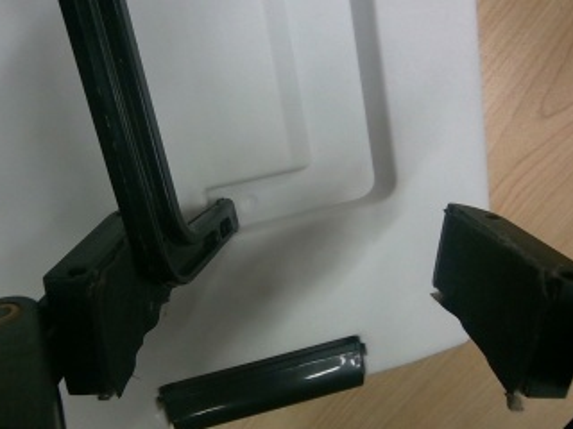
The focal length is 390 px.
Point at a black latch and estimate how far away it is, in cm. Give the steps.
Position in the image: (262, 390)
Edges: (164, 411), (364, 359)
Span in the image = sqrt((364 - 164)^2 + (411 - 359)^2) = 207 px
True span ≈ 6.8 cm
Depth = focal length * true span / span in the image = 390 * 6.8 / 207 = 12.8 cm
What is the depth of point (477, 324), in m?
0.082
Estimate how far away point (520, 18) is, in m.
0.145
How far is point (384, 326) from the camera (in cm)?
13.3
